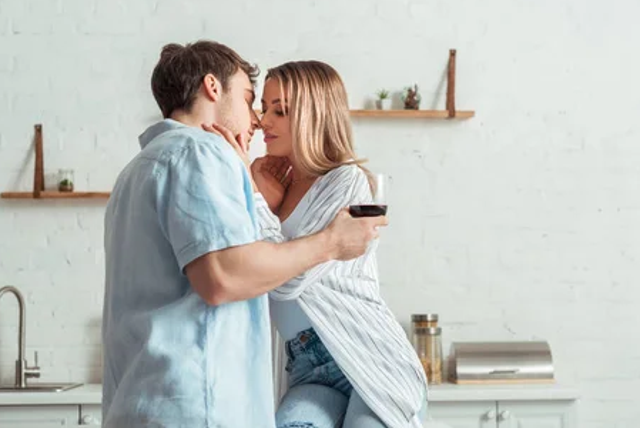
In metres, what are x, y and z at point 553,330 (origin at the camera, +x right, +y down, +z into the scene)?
(1.01, 0.50, 4.44)

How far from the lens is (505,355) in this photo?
13.6 ft

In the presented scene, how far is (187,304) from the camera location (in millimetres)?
1739

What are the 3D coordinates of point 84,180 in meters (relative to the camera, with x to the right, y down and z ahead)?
(-1.01, -0.14, 4.50)

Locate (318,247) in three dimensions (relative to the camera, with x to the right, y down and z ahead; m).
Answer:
(0.00, 0.06, 1.93)

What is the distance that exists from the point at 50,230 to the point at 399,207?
1510 millimetres

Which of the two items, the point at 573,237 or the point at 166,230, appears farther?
the point at 573,237

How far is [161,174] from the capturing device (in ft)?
5.79

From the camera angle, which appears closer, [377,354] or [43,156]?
[377,354]

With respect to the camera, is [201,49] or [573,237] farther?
[573,237]

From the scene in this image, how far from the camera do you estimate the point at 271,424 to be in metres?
1.78

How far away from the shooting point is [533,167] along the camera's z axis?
4496 millimetres

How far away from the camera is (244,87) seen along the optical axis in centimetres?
207

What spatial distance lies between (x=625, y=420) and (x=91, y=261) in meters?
2.40

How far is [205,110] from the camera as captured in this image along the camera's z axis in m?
2.01

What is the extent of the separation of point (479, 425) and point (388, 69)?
158 centimetres

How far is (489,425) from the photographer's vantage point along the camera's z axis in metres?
3.96

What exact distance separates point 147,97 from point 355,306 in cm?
247

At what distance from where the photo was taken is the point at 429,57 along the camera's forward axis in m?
4.52

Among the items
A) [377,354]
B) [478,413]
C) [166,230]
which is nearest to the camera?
[166,230]

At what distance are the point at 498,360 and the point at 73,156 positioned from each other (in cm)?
200

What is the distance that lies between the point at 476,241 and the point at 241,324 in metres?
2.81

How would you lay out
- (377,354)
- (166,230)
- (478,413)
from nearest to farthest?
1. (166,230)
2. (377,354)
3. (478,413)
